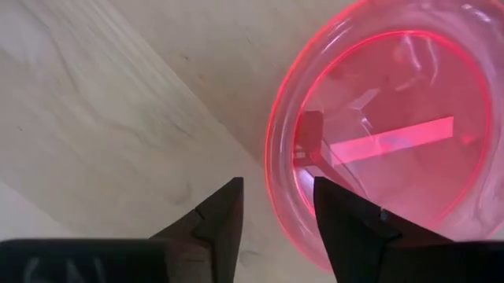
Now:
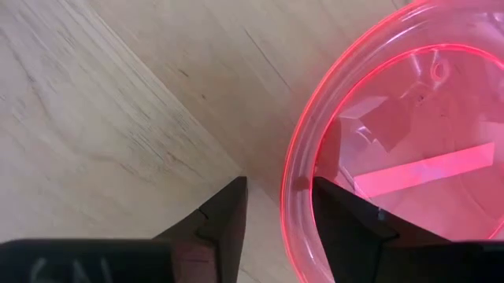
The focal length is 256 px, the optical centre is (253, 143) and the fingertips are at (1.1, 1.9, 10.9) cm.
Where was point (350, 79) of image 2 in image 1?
[319, 60]
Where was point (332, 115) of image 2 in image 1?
[307, 93]
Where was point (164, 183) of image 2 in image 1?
[170, 147]
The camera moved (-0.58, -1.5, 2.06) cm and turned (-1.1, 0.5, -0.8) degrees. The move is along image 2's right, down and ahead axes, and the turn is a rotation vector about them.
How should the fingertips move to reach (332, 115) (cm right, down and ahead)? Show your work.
Match in image 1: (307, 93)
Lens distortion: small
Corrected for the turn = (307, 93) rotated by (1.1, -0.5, 0.8) degrees = (306, 89)
Shift in x = 306 - 332 = -26 px
Pixels from centre = 306 - 253 = 53 px
Depth = (focal length × move right - pixels from centre × move ahead) / shift = (256 × (-0.58) - 53 × 2.06) / (-26) = (-148.48 - 109.18) / (-26) = -257.66 / (-26) = 9.9 cm
Right of the camera = (x - centre x) × depth / focal length = (332 - 253) × 9.9 / 256 = 3.1 cm
Down from the camera = (y - centre y) × depth / focal length = (115 - 143) × 9.9 / 256 = -1.1 cm
Offset = (right, down, depth) - fingertips = (3.1, -1.1, 9.9) - (1.1, 1.9, 10.9) = (2.0, -3.0, -1.0) cm
Would the fingertips close on that exact spot? no
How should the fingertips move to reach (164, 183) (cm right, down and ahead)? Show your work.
Match in image 1: (170, 147)
Lens distortion: small
Corrected for the turn = (170, 147) rotated by (1.1, -0.5, 0.8) degrees = (168, 141)
Shift in y = 141 - 183 = -42 px
Pixels from centre = 141 - 143 = -2 px
Depth = (focal length × move down - pixels from centre × move ahead) / shift = (256 × (-1.5) - (-2) × 2.06) / (-42) = (-384 - (-4.12)) / (-42) = -379.88 / (-42) = 9.0 cm
Right of the camera = (x - centre x) × depth / focal length = (164 - 253) × 9.0 / 256 = -3.1 cm
Down from the camera = (y - centre y) × depth / focal length = (183 - 143) × 9.0 / 256 = 1.4 cm
Offset = (right, down, depth) - fingertips = (-3.1, 1.4, 9.0) - (1.1, 1.9, 10.9) = (-4.2, -0.5, -1.9) cm
Would the fingertips close on that exact spot? maybe
